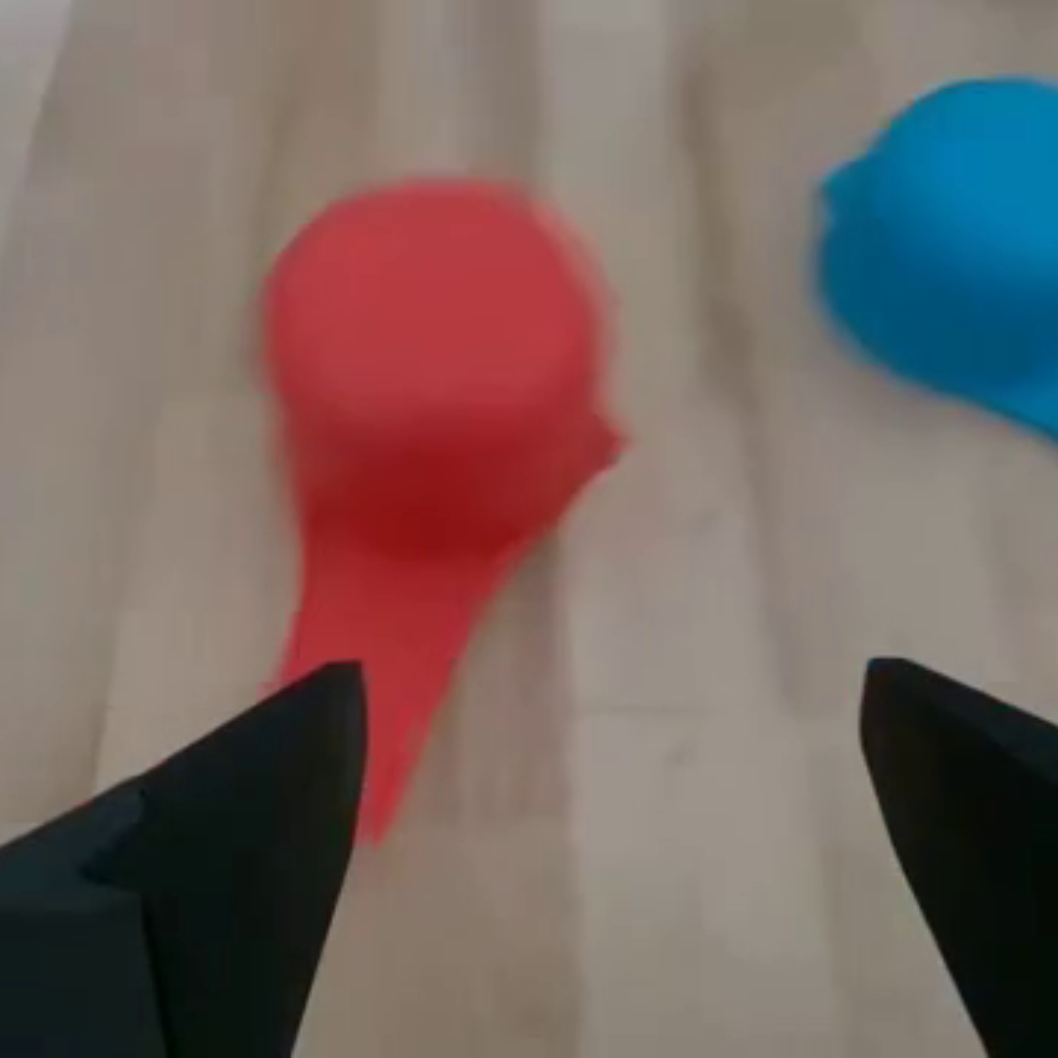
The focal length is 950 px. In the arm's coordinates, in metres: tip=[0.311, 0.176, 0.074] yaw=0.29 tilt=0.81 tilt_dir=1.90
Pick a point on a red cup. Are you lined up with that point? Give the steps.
Red cup: at (433, 304)
Spot straight below the gripper: (589, 814)
Offset right in the image ~ -0.028 m
Offset up in the image ~ 0.087 m
Image right, in the arm's axes = (cos(yaw), sin(yaw)) = (cos(0.29), sin(0.29)) = (0.958, 0.286)
Image up, in the arm's axes = (-sin(yaw), cos(yaw)) = (-0.286, 0.958)
Move = offset right * image right + offset up * image up = -0.028 * (0.958, 0.286) + 0.087 * (-0.286, 0.958) = (-0.052, 0.075) m
Goal = tip + move = (0.311, 0.176) + (-0.052, 0.075) = (0.259, 0.251) m
Distance to move = sqrt((-0.052)**2 + 0.075**2) = 0.091 m
Lined up (within 0.02 m)? 0.091 >= 0.02, so no
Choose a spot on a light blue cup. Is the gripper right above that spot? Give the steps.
Light blue cup: at (994, 210)
Spot straight below the gripper: (589, 814)
Offset right in the image ~ 0.088 m
Offset up in the image ~ 0.118 m
Image right, in the arm's axes = (cos(yaw), sin(yaw)) = (cos(0.29), sin(0.29)) = (0.958, 0.286)
Image up, in the arm's axes = (-sin(yaw), cos(yaw)) = (-0.286, 0.958)
Move = offset right * image right + offset up * image up = 0.088 * (0.958, 0.286) + 0.118 * (-0.286, 0.958) = (0.051, 0.138) m
Goal = tip + move = (0.311, 0.176) + (0.051, 0.138) = (0.362, 0.314) m
Distance to move = sqrt(0.051**2 + 0.138**2) = 0.147 m
Lined up (within 0.02 m)? 0.147 >= 0.02, so no
